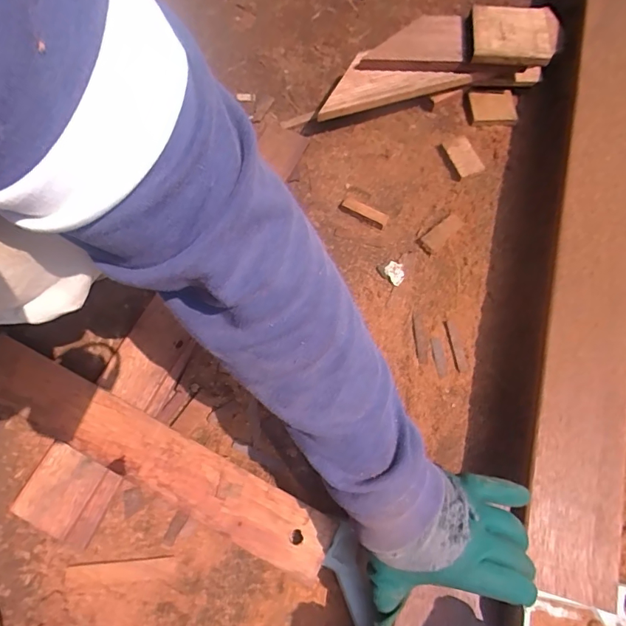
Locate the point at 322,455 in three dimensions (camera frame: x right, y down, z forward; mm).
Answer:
(7, 101, 311)

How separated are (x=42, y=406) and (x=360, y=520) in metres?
0.359

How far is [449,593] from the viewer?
37.6 centimetres

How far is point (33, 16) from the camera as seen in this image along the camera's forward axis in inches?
5.34

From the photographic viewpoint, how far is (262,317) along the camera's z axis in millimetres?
244

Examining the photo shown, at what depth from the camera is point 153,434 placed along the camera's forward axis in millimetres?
466

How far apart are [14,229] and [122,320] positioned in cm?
35.6

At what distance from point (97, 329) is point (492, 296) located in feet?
1.648

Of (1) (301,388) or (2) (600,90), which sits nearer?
(1) (301,388)

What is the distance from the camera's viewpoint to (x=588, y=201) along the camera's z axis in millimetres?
518

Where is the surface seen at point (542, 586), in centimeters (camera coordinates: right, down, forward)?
(20.5, 24.4, 39.1)

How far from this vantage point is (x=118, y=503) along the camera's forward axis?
1.580 ft

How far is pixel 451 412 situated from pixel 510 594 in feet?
0.661

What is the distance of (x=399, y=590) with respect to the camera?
0.354 meters

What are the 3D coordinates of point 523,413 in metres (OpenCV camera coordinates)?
(0.248, 0.118, 0.517)

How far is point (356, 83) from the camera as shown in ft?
2.004

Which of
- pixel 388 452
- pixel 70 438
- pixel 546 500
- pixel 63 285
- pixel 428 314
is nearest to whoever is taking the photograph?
pixel 63 285

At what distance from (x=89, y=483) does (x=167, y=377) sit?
131 millimetres

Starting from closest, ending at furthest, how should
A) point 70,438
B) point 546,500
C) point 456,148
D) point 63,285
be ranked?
point 63,285, point 546,500, point 70,438, point 456,148

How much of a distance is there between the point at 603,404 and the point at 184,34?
1.577ft

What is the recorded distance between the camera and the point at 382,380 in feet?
1.000

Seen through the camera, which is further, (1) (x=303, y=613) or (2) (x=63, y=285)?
(1) (x=303, y=613)

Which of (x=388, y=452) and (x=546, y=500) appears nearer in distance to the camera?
(x=388, y=452)
